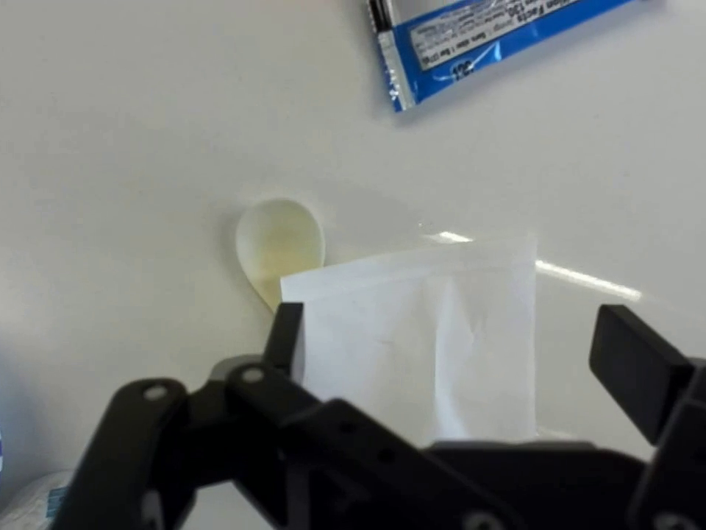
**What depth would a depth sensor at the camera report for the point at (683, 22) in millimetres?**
244

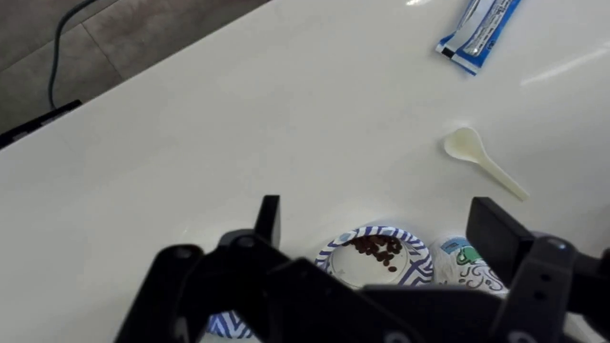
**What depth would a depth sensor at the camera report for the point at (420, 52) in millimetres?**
343

